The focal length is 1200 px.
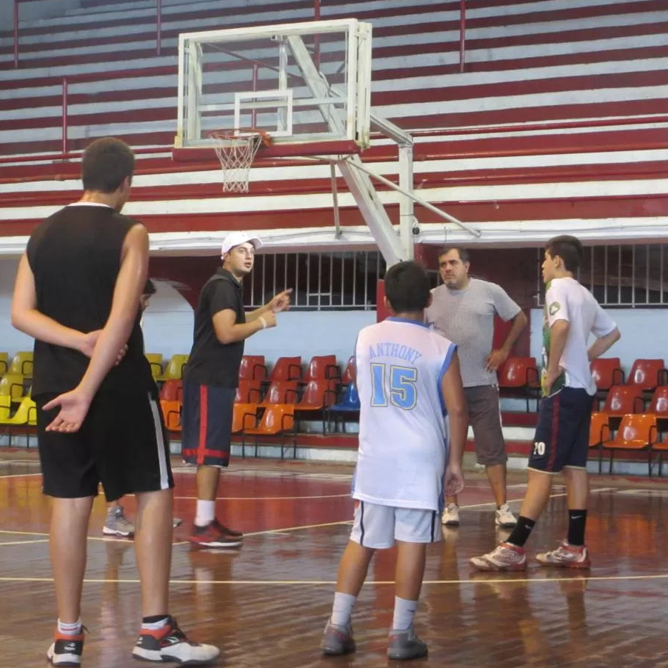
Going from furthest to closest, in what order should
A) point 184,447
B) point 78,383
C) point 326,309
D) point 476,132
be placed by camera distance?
point 326,309 > point 476,132 > point 184,447 > point 78,383

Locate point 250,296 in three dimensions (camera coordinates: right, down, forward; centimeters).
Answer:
(-129, -58, 1859)

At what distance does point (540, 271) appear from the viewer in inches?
650

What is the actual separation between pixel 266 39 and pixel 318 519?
6.40 metres

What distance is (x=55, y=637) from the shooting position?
14.4 feet

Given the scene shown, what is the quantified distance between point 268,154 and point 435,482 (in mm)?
8592

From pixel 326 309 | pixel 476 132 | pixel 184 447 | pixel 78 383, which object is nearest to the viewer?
pixel 78 383

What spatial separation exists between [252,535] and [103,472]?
12.1ft

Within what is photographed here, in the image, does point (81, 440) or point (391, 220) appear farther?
point (391, 220)

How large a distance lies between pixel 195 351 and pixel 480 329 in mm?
2060

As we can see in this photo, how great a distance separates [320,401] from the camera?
15.9 m

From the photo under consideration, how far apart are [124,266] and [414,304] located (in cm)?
119

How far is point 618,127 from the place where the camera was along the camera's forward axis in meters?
15.0

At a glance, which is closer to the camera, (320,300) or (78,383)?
(78,383)

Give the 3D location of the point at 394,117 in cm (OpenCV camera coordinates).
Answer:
(85, -304, 1677)

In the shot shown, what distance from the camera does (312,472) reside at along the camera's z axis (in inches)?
526

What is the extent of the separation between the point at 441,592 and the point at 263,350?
41.3 feet

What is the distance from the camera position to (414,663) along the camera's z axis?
4457mm

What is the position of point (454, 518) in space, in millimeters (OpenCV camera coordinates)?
(848, 1302, 8409)

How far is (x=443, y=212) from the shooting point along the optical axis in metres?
14.3

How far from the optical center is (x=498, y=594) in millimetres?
5890

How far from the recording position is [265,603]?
5610mm

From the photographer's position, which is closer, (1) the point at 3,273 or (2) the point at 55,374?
(2) the point at 55,374
